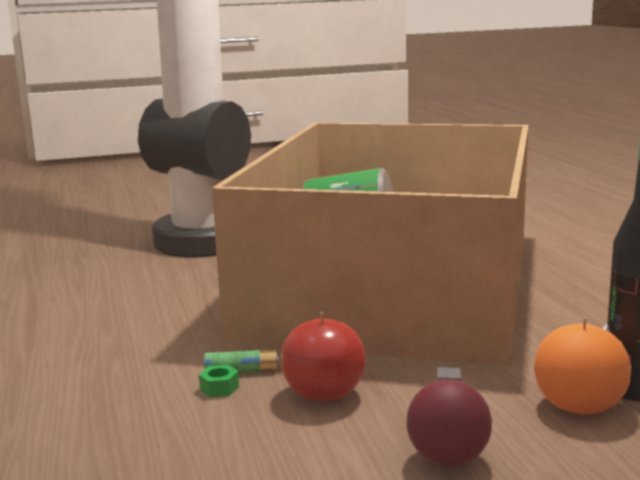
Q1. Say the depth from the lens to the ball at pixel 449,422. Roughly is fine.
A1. 64 cm

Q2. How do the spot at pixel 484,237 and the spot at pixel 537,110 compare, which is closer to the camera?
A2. The spot at pixel 484,237

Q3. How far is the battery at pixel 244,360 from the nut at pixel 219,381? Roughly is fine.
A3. 5 cm

